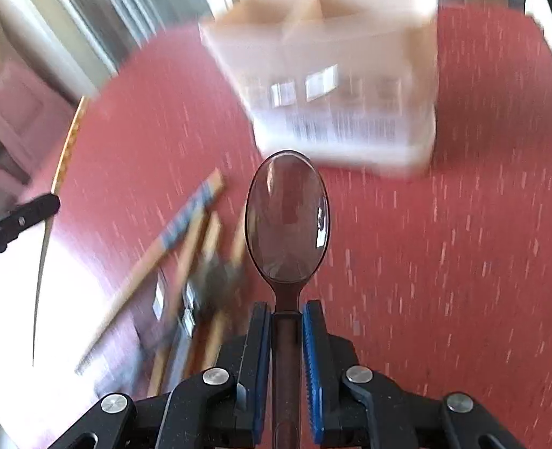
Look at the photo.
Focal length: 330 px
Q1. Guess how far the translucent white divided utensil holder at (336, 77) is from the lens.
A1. Approximately 19.6 centimetres

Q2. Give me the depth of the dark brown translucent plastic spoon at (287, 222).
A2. Approximately 12.9 centimetres

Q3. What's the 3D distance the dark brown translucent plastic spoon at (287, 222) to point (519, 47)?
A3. Approximately 40.5 centimetres

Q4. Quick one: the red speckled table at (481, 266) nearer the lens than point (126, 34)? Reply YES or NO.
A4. YES

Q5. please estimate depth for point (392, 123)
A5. Approximately 21.9 centimetres

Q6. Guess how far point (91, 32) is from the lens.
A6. Approximately 88.2 centimetres

